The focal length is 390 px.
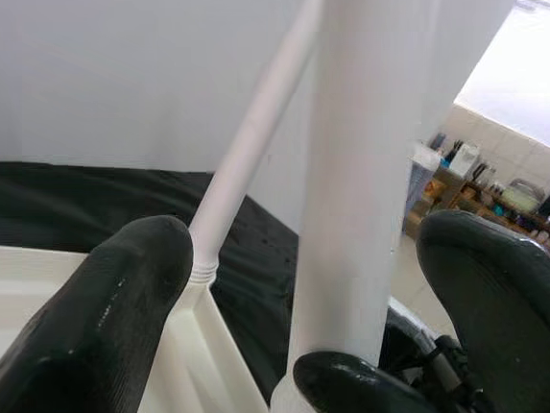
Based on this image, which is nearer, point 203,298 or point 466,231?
point 466,231

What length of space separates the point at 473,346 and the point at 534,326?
0.019m

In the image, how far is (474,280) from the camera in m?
0.080

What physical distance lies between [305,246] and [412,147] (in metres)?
0.035

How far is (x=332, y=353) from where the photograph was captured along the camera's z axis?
0.092 m

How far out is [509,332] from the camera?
0.070 m

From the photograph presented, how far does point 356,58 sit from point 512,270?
0.179ft

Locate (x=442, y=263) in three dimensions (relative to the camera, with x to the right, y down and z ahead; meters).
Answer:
(0.038, 0.013, 0.090)

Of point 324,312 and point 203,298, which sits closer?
point 324,312

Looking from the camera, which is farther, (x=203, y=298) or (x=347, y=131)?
(x=203, y=298)

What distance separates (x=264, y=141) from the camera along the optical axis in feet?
1.078

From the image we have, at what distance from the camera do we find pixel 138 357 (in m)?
0.068

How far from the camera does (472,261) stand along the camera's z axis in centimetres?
8.0

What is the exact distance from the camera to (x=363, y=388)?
8.3 centimetres

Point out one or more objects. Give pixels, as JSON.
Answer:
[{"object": "bright window", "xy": [538, 58]}, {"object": "shelf", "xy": [507, 206]}]

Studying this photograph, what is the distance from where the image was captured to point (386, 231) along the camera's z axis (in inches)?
3.66

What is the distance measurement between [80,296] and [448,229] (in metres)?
0.075

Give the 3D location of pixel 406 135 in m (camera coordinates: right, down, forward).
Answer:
(0.031, -0.017, 0.091)
